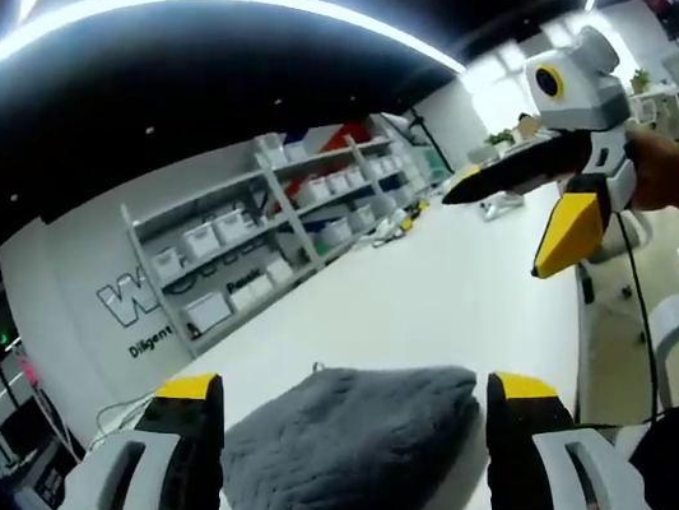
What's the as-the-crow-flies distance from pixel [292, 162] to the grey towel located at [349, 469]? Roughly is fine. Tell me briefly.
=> Around 3.1 m, point to point.
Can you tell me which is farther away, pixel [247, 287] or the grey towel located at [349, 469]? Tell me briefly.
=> Farther: pixel [247, 287]
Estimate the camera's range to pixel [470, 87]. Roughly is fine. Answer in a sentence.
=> I'd estimate 4.3 m.
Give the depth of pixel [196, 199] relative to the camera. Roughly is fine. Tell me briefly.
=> 2.2 m.
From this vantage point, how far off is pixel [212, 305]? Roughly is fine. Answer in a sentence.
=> That's 2.3 m.
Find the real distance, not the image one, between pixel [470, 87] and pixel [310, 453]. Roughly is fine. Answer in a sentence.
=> They're about 6.0 m apart.
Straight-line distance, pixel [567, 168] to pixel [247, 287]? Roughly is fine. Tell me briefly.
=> Roughly 2.7 m.
